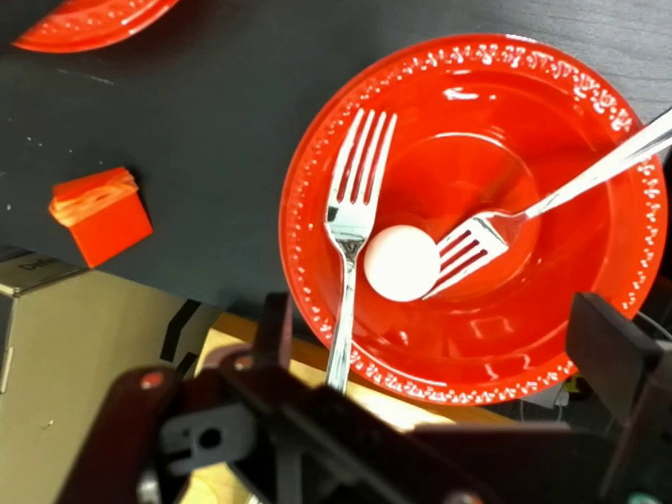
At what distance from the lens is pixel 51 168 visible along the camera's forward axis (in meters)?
0.296

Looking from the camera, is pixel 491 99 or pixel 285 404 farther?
pixel 491 99

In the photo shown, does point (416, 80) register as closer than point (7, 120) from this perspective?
Yes

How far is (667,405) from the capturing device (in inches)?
3.70

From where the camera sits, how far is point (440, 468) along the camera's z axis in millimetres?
76

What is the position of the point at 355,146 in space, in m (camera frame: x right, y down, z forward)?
(0.009, -0.048, 0.232)

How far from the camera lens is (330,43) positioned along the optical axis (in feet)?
0.882

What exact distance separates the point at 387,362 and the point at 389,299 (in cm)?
3.5

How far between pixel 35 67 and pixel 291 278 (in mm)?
189

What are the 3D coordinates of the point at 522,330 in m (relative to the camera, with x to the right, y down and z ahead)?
(0.099, 0.042, 0.273)

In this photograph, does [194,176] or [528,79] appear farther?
[194,176]

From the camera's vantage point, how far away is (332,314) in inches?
10.05

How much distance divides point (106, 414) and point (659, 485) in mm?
92

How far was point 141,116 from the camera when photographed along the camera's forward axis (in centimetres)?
28.5

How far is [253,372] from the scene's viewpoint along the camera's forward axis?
0.112m

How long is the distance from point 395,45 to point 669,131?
0.438ft

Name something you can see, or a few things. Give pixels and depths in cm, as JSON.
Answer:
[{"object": "red bowl", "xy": [551, 139], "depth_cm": 24.7}, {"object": "white ball", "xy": [403, 263], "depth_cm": 26.7}]

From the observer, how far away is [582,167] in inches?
9.60
